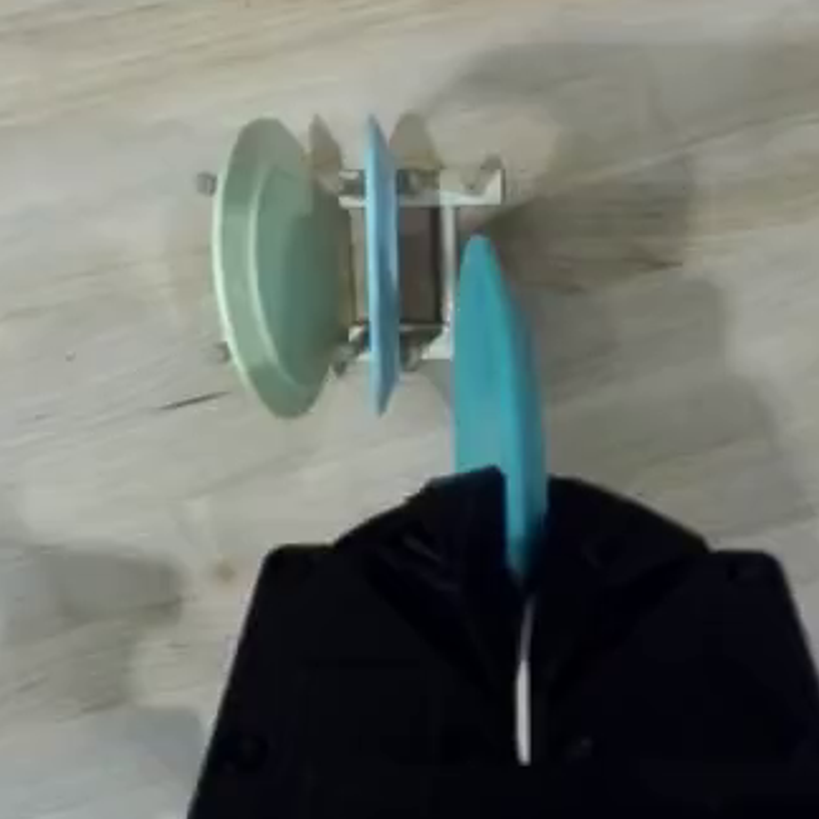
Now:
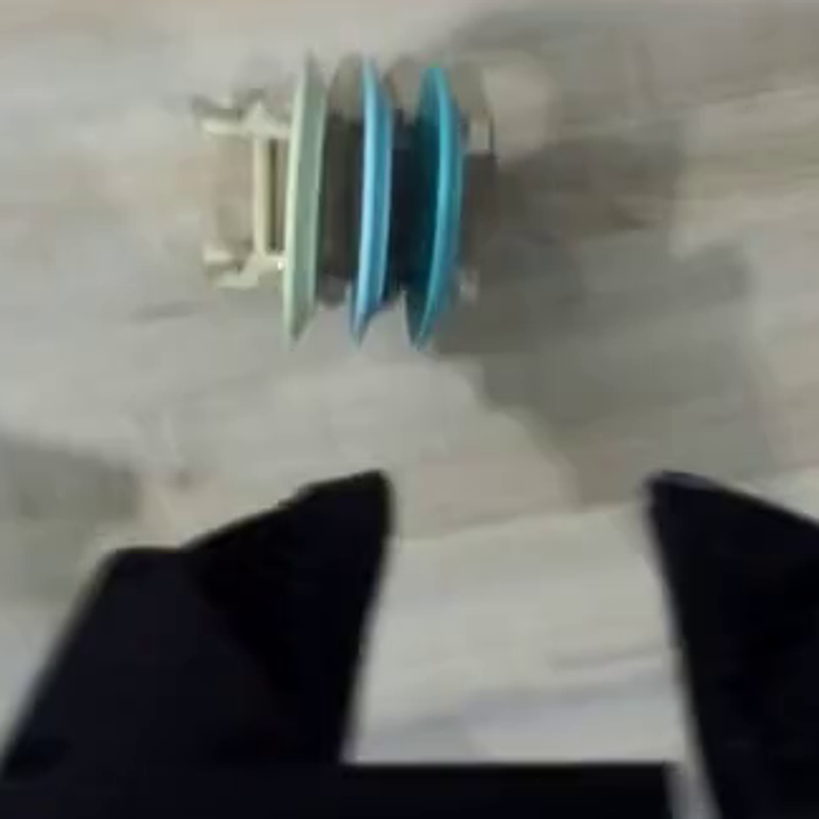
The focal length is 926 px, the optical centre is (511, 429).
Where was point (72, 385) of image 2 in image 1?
[103, 484]
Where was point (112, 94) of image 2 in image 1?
[121, 190]
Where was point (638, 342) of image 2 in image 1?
[676, 386]
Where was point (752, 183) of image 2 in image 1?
[777, 211]
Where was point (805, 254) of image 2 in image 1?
out of view
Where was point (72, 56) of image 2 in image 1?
[78, 157]
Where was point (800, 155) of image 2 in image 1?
out of view
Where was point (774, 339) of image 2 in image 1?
out of view
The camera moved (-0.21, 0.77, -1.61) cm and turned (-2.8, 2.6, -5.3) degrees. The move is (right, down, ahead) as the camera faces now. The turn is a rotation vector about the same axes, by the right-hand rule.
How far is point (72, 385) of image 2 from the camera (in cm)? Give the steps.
In image 1: (103, 484)
Lens distortion: small
Without the rotation = (103, 484) rotated by (2.8, -2.6, 5.3) degrees = (51, 399)
Shift in x = 51 - 72 = -21 px
Pixels from centre = 51 - 511 = -460 px
Depth = (focal length * move right - pixels from centre * move ahead) / shift = (926 * (-0.21) - (-460) * (-1.61)) / (-21) = (-194.46 - 740.6) / (-21) = -935.06 / (-21) = 44.5 cm
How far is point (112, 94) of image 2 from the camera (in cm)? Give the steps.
In image 1: (121, 190)
Lens distortion: small
Without the rotation = (121, 190) rotated by (2.8, -2.6, 5.3) degrees = (91, 97)
Shift in x = 91 - 112 = -21 px
Pixels from centre = 91 - 511 = -420 px
Depth = (focal length * move right - pixels from centre * move ahead) / shift = (926 * (-0.21) - (-420) * (-1.61)) / (-21) = (-194.46 - 676.2) / (-21) = -870.66 / (-21) = 41.5 cm
